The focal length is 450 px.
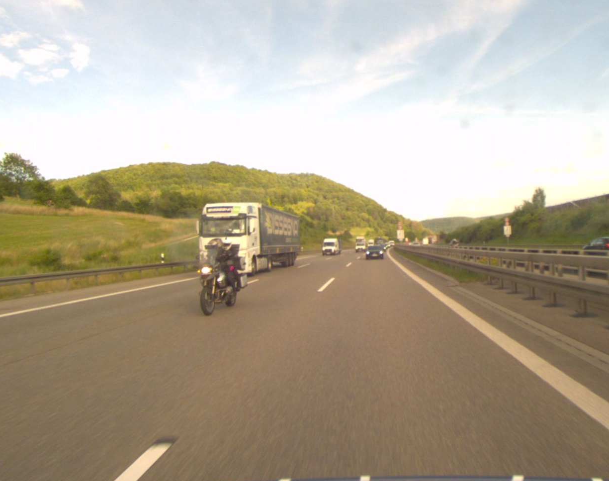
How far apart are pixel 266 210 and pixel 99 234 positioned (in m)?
43.3

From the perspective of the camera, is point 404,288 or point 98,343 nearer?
point 98,343

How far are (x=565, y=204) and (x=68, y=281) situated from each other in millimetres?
71016

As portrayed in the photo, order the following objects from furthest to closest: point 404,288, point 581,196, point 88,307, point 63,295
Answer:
point 581,196 > point 63,295 > point 404,288 > point 88,307

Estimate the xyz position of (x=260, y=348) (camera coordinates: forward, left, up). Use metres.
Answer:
(7.52, 0.63, -1.77)

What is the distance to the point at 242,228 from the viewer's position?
2409 cm

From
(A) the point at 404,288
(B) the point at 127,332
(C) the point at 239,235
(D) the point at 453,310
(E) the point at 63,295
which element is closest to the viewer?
(B) the point at 127,332

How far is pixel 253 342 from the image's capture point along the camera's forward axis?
800cm

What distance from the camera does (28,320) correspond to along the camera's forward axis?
39.8ft

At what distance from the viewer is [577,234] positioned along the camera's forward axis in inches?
2187

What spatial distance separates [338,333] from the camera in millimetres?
8441

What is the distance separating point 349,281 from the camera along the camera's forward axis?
64.7 feet

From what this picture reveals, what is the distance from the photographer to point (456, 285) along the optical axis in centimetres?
1560

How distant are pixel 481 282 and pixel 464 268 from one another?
1.13 m

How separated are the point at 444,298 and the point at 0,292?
16489 millimetres

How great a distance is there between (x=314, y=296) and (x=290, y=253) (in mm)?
20235

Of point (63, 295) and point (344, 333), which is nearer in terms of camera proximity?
point (344, 333)

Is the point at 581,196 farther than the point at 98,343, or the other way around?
the point at 581,196

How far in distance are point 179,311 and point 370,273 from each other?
13719 mm

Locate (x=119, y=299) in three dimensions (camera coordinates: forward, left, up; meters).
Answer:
(16.06, 5.93, -2.00)

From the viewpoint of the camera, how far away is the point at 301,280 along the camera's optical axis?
821 inches

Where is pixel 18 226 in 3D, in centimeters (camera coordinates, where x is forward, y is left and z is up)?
(6137, 3426, 161)

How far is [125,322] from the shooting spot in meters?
11.0
